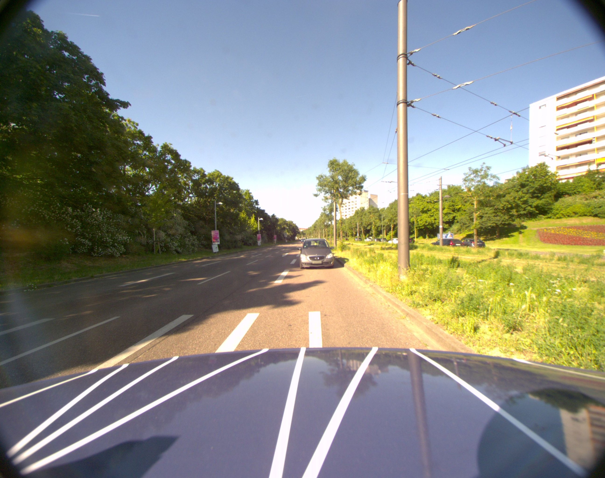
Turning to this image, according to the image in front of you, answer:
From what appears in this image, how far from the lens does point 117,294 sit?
7.39 m

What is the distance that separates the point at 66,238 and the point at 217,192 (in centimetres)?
1842

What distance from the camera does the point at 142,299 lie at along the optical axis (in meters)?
6.55

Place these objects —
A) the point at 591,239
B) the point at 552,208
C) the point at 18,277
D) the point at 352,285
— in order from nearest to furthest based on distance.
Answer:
the point at 352,285, the point at 18,277, the point at 591,239, the point at 552,208

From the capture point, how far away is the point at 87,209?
15.3 metres

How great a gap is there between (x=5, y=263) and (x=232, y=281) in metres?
11.3

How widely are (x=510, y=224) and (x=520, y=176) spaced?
27.0 feet

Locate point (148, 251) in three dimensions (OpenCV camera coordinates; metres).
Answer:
(-14.07, 0.89, 19.24)

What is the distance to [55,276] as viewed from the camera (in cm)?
1002

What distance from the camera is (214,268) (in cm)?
1312

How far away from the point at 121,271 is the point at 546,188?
55.2 m

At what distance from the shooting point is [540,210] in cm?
3547

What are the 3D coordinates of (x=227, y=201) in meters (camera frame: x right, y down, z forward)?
(-10.98, -5.68, 30.46)

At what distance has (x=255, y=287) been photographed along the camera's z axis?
7.64 m

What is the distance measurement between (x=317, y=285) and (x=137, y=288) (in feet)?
22.2

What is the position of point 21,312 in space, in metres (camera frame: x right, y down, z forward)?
(-7.50, 1.89, 5.64)

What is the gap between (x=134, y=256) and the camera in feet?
55.0

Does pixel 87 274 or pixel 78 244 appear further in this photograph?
pixel 78 244

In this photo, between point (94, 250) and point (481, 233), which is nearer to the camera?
point (94, 250)

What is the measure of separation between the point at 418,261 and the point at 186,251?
21086 millimetres

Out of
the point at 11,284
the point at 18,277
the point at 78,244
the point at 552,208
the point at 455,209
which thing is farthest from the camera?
the point at 455,209

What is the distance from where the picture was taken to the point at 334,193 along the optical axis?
2035 centimetres

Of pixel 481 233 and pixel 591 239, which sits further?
pixel 481 233
